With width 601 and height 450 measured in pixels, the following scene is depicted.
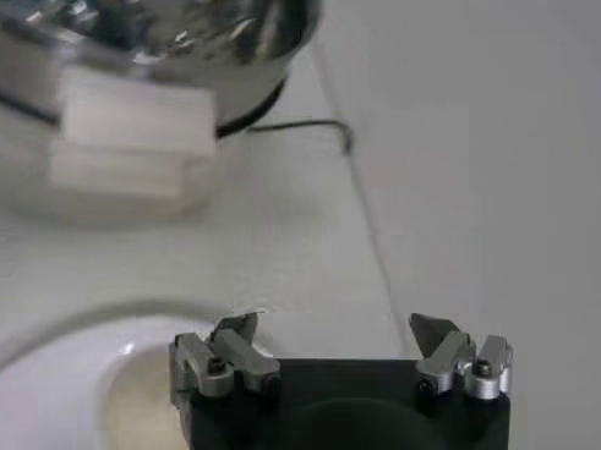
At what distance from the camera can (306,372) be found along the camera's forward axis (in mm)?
157

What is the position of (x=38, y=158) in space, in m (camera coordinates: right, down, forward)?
(-0.235, -0.060, 0.368)

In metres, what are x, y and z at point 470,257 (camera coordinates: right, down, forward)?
(0.193, 0.037, 0.446)

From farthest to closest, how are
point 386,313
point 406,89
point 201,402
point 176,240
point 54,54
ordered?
point 406,89, point 386,313, point 176,240, point 54,54, point 201,402

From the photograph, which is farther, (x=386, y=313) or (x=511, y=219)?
(x=386, y=313)

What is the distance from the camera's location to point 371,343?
1.425 ft

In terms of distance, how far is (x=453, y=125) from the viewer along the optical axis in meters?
0.468

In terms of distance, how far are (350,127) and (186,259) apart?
286mm

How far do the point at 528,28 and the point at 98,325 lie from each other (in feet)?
1.552

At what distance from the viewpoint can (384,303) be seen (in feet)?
1.505

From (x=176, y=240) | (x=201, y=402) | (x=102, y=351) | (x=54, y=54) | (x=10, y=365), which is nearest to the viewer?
(x=201, y=402)

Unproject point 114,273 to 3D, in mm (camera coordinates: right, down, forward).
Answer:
(-163, 43, 358)

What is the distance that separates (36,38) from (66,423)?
264mm

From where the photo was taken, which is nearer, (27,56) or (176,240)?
(27,56)

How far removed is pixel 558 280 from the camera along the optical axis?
0.353 metres

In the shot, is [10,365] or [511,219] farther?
[511,219]

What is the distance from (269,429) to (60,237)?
0.999ft

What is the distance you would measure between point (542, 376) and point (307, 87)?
1.409 feet

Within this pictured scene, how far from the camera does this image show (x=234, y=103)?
31.2 cm

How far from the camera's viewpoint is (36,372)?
298 mm

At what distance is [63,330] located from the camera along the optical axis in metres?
0.317

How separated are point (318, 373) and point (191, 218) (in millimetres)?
282

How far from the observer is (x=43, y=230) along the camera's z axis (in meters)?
0.348
